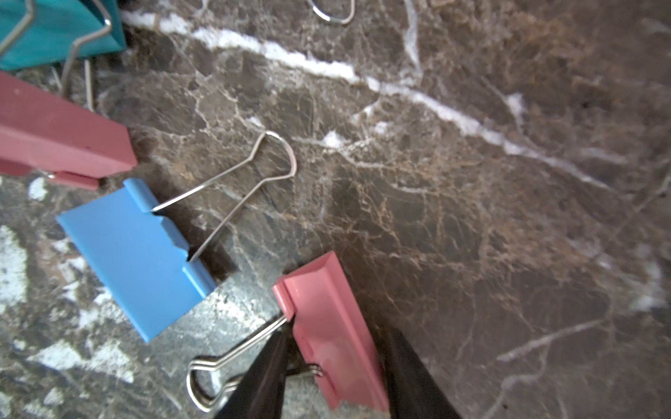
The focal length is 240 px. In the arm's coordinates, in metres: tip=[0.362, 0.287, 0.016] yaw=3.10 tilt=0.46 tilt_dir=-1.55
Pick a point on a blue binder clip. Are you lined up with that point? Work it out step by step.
Blue binder clip: pixel (131, 243)
Where the gripper would land: (334, 344)
Error right in the image ~ -0.074 m
Error up in the image ~ 0.039 m
Image right, in the arm's axes = (cos(yaw), sin(yaw)) = (cos(3.10), sin(3.10)) = (-0.999, 0.042)
Image up, in the arm's axes = (-sin(yaw), cos(yaw)) = (-0.042, -0.999)
Move = error right * image right + error up * image up = -0.074 * (-0.999, 0.042) + 0.039 * (-0.042, -0.999) = (0.072, -0.042) m
Target = tip + move = (0.362, 0.287) + (0.072, -0.042) = (0.434, 0.245) m
Distance to move = sqrt(0.072**2 + (-0.042)**2) = 0.083 m
Lined up (within 0.02 m)? 0.083 >= 0.02, so no
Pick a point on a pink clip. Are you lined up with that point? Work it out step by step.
Pink clip: pixel (313, 293)
Where the gripper would land: (334, 344)
Error right in the image ~ -0.007 m
Error up in the image ~ 0.023 m
Image right, in the arm's axes = (cos(yaw), sin(yaw)) = (cos(3.10), sin(3.10)) = (-0.999, 0.042)
Image up, in the arm's axes = (-sin(yaw), cos(yaw)) = (-0.042, -0.999)
Move = error right * image right + error up * image up = -0.007 * (-0.999, 0.042) + 0.023 * (-0.042, -0.999) = (0.006, -0.023) m
Target = tip + move = (0.362, 0.287) + (0.006, -0.023) = (0.368, 0.264) m
Distance to move = sqrt(0.006**2 + (-0.023)**2) = 0.024 m
Lined up (within 0.02 m)? 0.024 >= 0.02, so no
